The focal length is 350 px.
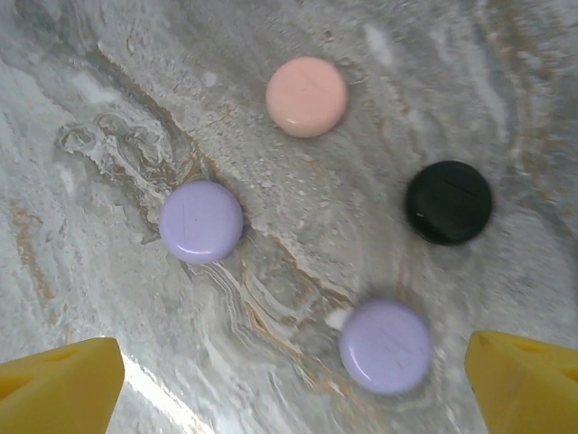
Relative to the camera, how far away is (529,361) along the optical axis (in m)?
0.072

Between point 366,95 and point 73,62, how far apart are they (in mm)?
203

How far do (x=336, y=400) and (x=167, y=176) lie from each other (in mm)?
172

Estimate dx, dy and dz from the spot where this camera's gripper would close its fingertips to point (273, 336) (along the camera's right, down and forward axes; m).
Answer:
(-0.011, 0.036, 0.117)

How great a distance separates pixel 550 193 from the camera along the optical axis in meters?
0.211

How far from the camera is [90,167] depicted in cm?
23.2

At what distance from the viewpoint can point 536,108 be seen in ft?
0.718

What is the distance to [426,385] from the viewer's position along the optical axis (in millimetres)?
201

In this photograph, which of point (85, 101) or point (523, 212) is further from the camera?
point (85, 101)

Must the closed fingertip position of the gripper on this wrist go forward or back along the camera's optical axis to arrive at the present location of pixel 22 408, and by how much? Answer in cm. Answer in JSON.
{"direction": "back", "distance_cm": 3.2}

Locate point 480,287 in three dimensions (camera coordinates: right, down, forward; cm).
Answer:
(11.2, 4.2, 20.6)

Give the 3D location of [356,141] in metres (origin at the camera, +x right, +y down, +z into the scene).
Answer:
(0.041, -0.047, 0.223)

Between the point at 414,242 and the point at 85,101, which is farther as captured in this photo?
the point at 85,101

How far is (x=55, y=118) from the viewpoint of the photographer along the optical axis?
0.783 ft

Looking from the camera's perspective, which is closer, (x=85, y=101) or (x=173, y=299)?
(x=173, y=299)

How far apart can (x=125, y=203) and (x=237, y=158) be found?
7.9cm

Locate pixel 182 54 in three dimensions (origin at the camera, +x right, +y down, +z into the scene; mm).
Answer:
(-74, -110, 239)

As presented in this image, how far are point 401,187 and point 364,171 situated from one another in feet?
0.081

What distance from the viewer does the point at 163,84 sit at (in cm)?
23.7

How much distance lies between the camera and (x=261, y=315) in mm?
212

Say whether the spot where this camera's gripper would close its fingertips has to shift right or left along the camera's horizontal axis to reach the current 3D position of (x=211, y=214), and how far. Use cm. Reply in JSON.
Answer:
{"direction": "left", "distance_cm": 4.6}

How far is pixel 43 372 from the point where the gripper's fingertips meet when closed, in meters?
0.056

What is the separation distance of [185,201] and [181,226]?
1.5cm

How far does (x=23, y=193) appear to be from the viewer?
233 millimetres

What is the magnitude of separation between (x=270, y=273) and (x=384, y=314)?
0.070 meters
